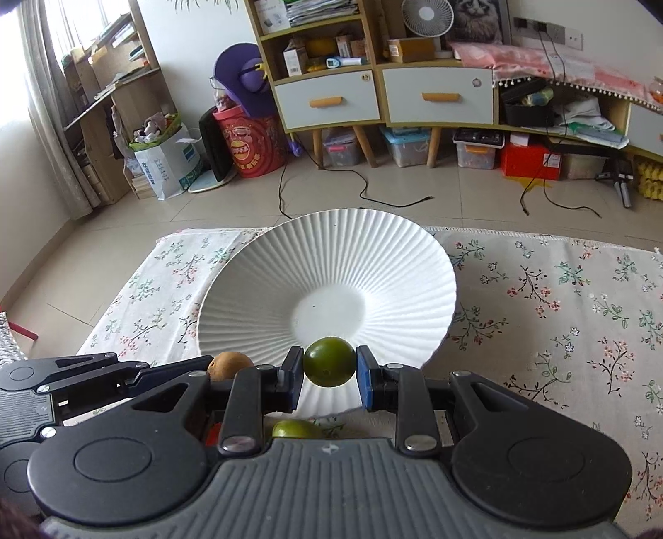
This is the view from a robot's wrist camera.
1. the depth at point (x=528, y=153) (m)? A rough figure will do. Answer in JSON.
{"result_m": 0.82}
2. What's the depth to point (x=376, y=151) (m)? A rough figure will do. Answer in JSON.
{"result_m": 1.11}
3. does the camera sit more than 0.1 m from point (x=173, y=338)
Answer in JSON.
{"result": true}
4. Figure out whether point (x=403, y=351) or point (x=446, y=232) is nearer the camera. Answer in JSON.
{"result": "point (x=403, y=351)"}
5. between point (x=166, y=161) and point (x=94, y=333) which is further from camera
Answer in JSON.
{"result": "point (x=166, y=161)"}
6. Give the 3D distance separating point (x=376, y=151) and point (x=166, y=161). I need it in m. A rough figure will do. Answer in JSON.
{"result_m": 0.98}
